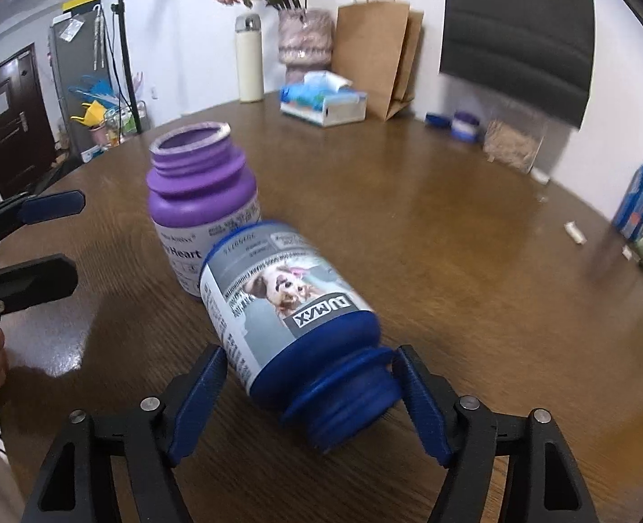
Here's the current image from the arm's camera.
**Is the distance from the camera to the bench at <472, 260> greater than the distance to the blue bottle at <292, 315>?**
yep

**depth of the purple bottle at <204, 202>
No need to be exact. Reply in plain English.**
The range from the camera to the purple bottle at <204, 202> is 12 centimetres.

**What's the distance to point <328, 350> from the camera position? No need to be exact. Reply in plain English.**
Point <328, 350> lies at roughly 9 centimetres from the camera.

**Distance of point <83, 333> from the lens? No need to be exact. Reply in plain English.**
Point <83, 333> has a depth from the camera of 14 centimetres.

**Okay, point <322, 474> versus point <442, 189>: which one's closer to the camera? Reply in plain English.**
In this photo, of point <322, 474> and point <442, 189>, the one closer to the camera is point <322, 474>.

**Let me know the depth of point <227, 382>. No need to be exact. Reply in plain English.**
From where the picture was taken, point <227, 382> is about 14 centimetres away.

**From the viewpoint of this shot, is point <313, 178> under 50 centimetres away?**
yep

